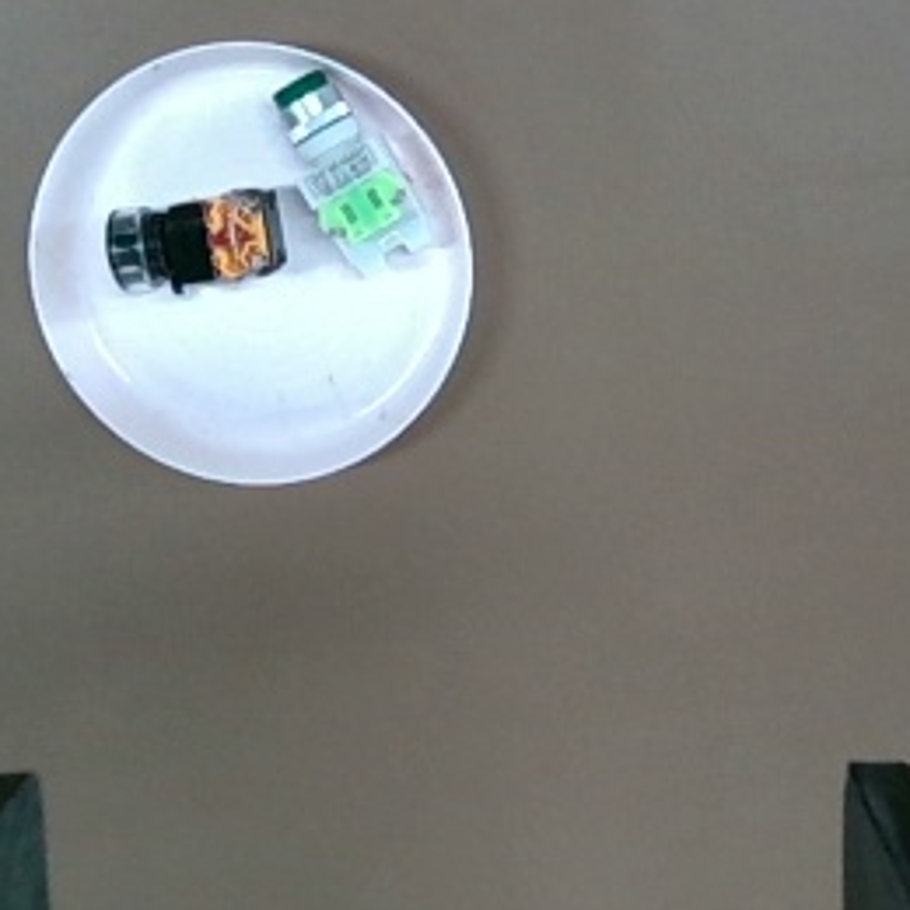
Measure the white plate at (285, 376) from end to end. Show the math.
Physical size ≈ 18.5 cm
Edge pixels: (29, 262), (470, 262)
Size in the image = 470 - 29 = 441 px
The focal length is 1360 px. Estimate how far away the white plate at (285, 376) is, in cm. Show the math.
Depth = focal length * physical size / size in the image = 1360 * 18.5 / 441 = 57.1 cm
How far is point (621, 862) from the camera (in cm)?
61.1
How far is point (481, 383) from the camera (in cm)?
58.1
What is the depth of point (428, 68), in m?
0.562
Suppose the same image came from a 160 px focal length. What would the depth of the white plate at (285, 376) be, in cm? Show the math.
Depth = focal length * physical size / size in the image = 160 * 18.5 / 441 = 6.7 cm
